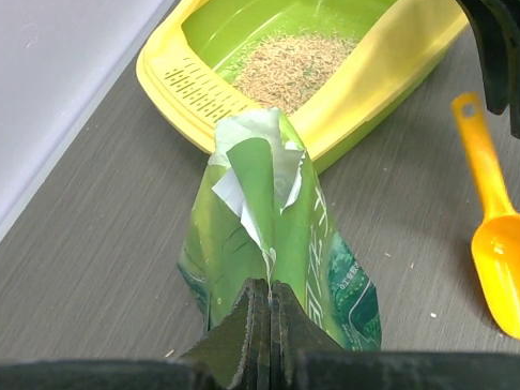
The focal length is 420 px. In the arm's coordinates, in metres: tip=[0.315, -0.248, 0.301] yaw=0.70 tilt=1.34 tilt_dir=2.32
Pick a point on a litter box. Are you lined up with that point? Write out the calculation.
Litter box: pixel (403, 23)
Spot straight below the gripper: (327, 386)
Offset right in the picture ≈ 0.098 m
Offset up in the picture ≈ 0.302 m
Picture right, in the arm's axes = (cos(yaw), sin(yaw)) = (cos(0.70), sin(0.70)) = (0.765, 0.644)
Picture up, in the arm's axes = (-sin(yaw), cos(yaw)) = (-0.644, 0.765)
Move = offset right * picture right + offset up * picture up = 0.098 * (0.765, 0.644) + 0.302 * (-0.644, 0.765) = (-0.120, 0.294) m
Goal = tip + move = (0.315, -0.248) + (-0.120, 0.294) = (0.195, 0.046) m
Distance to move = sqrt((-0.120)^2 + 0.294^2) = 0.318 m
Lined up (within 0.02 m)? 0.318 >= 0.02, so no
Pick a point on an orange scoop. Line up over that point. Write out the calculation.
Orange scoop: pixel (510, 258)
Spot straight below the gripper: (327, 386)
Offset right in the picture ≈ 0.178 m
Offset up in the picture ≈ 0.105 m
Picture right, in the arm's axes = (cos(yaw), sin(yaw)) = (cos(0.70), sin(0.70)) = (0.765, 0.644)
Picture up, in the arm's axes = (-sin(yaw), cos(yaw)) = (-0.644, 0.765)
Move = offset right * picture right + offset up * picture up = 0.178 * (0.765, 0.644) + 0.105 * (-0.644, 0.765) = (0.069, 0.195) m
Goal = tip + move = (0.315, -0.248) + (0.069, 0.195) = (0.384, -0.053) m
Distance to move = sqrt(0.069^2 + 0.195^2) = 0.207 m
Lined up already (within 0.02 m)? 0.207 >= 0.02, so no
